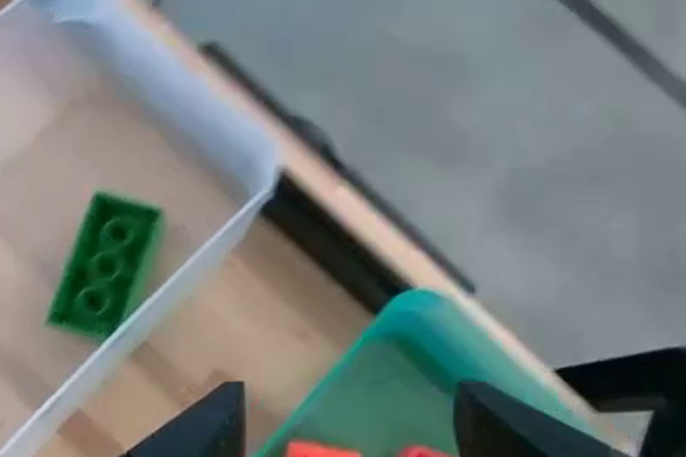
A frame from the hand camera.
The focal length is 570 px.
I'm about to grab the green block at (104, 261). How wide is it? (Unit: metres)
0.03 metres.

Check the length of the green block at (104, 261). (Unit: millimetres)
64 millimetres.

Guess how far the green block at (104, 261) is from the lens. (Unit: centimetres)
25 centimetres.

